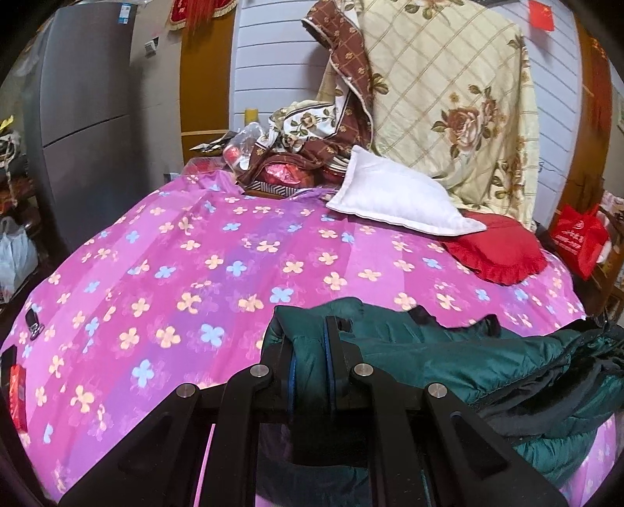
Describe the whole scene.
A bed covered with a pink and purple flowered sheet fills most of the view, with a dark green puffer jacket lying near the front by the black gripper. Behind it are a white pillow, a red ruffled cushion and a heap of patterned bedding against a pale panelled surface. A tall grey appliance stands on the left, and a red bag sits on the right.
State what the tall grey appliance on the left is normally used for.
The tall grey appliance looks like a refrigerator, which is normally used to keep food and drinks cold.
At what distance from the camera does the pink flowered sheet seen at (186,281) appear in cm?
38.9 centimetres
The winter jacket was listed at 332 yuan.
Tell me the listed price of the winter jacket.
The winter jacket was listed at 332 yuan.
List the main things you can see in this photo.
In view are a bed with a pink flowered sheet, a dark green puffer jacket, a white pillow, a red ruffled cushion, a cream floral quilt, a grey refrigerator and some bags.
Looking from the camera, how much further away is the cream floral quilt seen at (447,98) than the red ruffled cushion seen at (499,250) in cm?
14.5 centimetres
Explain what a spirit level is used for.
A spirit level is used to check whether a surface is perfectly horizontal or vertical.
